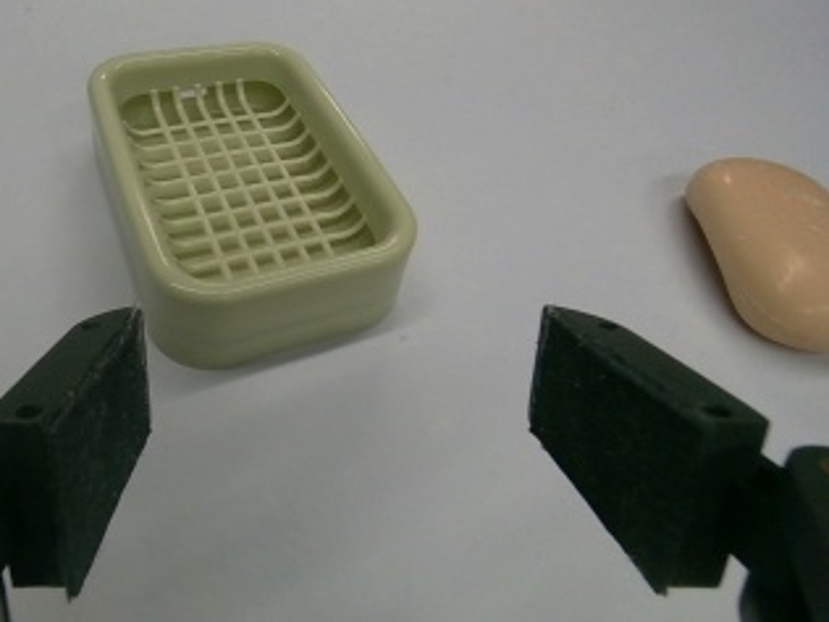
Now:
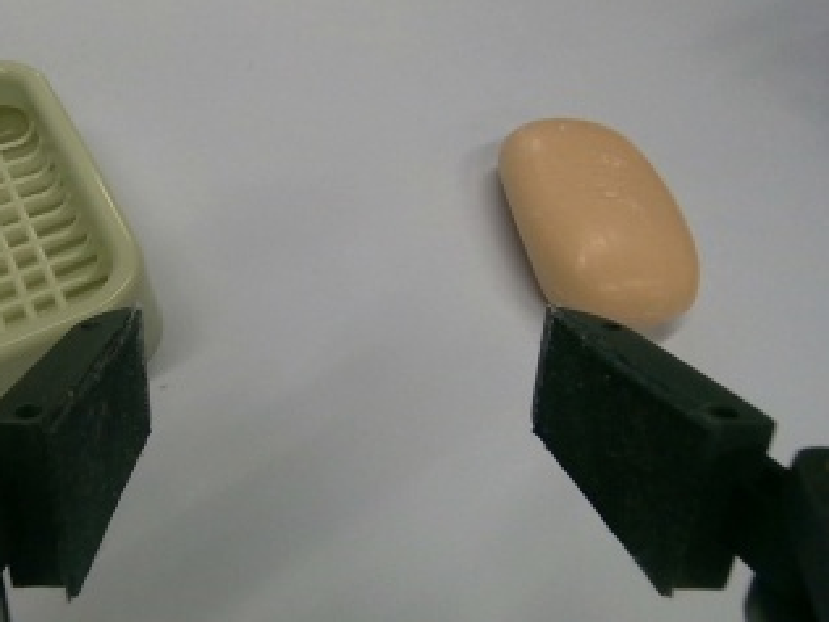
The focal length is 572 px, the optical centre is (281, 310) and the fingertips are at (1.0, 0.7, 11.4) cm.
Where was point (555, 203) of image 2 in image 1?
[758, 229]
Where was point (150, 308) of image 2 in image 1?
[404, 267]
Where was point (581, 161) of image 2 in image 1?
[780, 197]
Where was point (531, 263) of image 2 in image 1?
[724, 282]
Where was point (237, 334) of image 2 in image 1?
[461, 306]
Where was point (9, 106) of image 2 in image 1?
[266, 82]
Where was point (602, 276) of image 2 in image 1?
[806, 299]
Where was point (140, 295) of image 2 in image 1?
[409, 251]
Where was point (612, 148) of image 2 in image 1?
[809, 189]
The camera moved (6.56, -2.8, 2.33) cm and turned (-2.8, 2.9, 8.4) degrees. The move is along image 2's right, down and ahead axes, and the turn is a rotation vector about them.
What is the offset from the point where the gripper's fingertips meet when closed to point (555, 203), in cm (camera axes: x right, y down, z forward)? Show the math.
Match in image 1: (758, 229)
Lens distortion: small
Corrected for the turn = (758, 229) rotated by (2.8, -2.9, -8.4) degrees = (698, 139)
Disparity in x = 698 - 555 = 143 px
Pixels from centre = 698 - 281 = 417 px
Depth = (focal length * move right - pixels from centre * move ahead) / disparity = (572 * 6.56 - 417 * 2.33) / 143 = (3752.32 - 971.61) / 143 = 2780.71 / 143 = 19.4 cm
Right of the camera = (x - centre x) * depth / focal length = (555 - 281) * 19.4 / 572 = 9.3 cm
Down from the camera = (y - centre y) * depth / focal length = (203 - 310) * 19.4 / 572 = -3.6 cm
From the fingertips = (right, down, depth) - fingertips = (9.3, -3.6, 19.4) - (1.0, 0.7, 11.4) = (8.3, -4.3, 8.0) cm
Between the fingers? no
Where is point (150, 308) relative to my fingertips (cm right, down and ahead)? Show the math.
Match in image 1: (404, 267)
Lens distortion: small
Corrected for the turn = (404, 267) rotated by (2.8, -2.9, -8.4) degrees = (365, 224)
Disparity in x = 365 - 150 = 215 px
Pixels from centre = 365 - 281 = 84 px
Depth = (focal length * move right - pixels from centre * move ahead) / disparity = (572 * 6.56 - 84 * 2.33) / 215 = (3752.32 - 195.72) / 215 = 3556.6 / 215 = 16.5 cm
Right of the camera = (x - centre x) * depth / focal length = (150 - 281) * 16.5 / 572 = -3.8 cm
Down from the camera = (y - centre y) * depth / focal length = (308 - 310) * 16.5 / 572 = -0.1 cm
From the fingertips = (right, down, depth) - fingertips = (-3.8, -0.1, 16.5) - (1.0, 0.7, 11.4) = (-4.8, -0.8, 5.1) cm
Between the fingers? no
